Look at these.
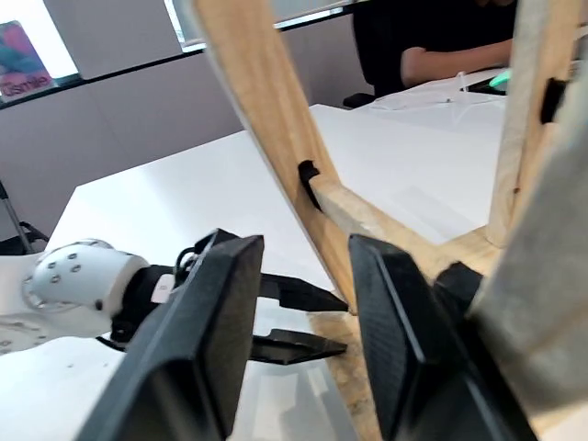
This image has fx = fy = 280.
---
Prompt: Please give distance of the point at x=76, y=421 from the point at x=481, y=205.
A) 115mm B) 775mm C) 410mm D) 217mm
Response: C

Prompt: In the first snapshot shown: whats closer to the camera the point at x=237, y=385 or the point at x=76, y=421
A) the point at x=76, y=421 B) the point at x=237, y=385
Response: B

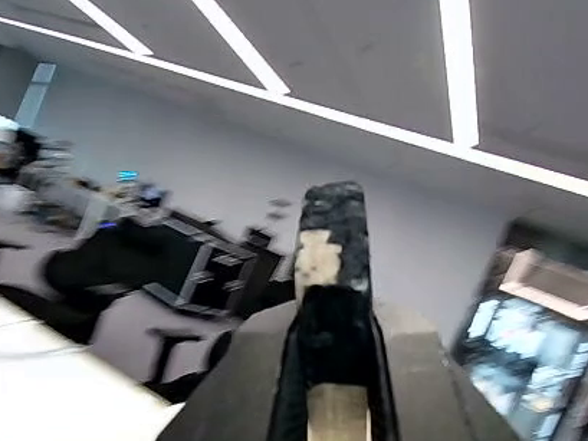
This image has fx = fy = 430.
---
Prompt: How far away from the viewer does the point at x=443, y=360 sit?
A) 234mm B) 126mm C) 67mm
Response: C

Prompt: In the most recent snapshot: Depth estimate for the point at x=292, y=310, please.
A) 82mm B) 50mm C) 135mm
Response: A

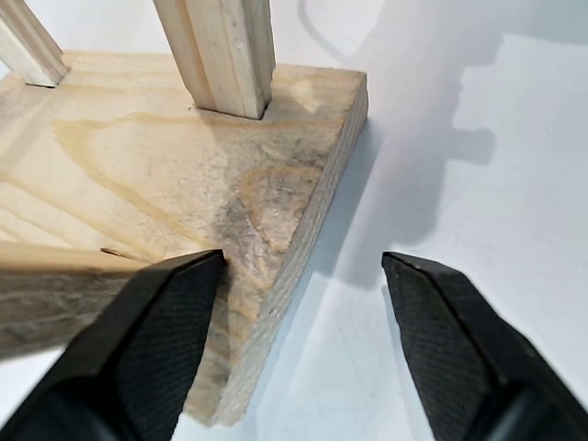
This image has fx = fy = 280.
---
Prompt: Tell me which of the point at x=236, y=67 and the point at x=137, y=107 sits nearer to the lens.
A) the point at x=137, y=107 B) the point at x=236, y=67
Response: B

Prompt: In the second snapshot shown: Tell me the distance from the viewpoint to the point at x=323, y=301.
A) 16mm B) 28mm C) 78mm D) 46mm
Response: C

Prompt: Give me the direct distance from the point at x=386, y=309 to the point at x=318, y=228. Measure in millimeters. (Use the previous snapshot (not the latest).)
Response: 22mm

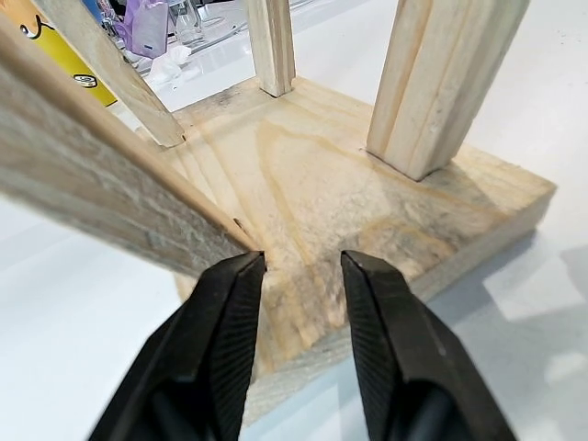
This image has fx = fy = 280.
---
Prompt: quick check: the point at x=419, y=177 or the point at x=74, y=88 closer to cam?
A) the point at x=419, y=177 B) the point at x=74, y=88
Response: B

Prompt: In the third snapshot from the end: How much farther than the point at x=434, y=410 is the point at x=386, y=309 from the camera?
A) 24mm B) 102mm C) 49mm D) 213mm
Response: A

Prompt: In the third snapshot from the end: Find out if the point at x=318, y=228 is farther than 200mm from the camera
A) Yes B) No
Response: B

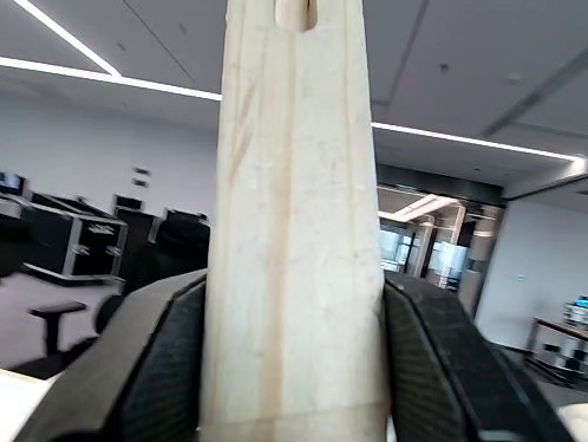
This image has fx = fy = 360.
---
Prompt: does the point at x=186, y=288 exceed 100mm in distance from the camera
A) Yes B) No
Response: B

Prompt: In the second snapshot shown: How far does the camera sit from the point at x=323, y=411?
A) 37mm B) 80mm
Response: B

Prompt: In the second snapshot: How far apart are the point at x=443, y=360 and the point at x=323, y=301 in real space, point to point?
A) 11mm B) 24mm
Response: B

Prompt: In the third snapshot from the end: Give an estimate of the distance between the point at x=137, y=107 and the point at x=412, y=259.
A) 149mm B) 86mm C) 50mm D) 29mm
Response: A

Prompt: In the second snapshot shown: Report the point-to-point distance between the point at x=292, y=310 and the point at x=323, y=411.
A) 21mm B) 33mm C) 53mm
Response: A

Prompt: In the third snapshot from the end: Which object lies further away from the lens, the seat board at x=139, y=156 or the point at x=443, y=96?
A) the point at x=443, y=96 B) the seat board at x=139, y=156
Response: A

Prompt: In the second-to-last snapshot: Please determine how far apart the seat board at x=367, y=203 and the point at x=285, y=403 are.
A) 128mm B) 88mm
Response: B

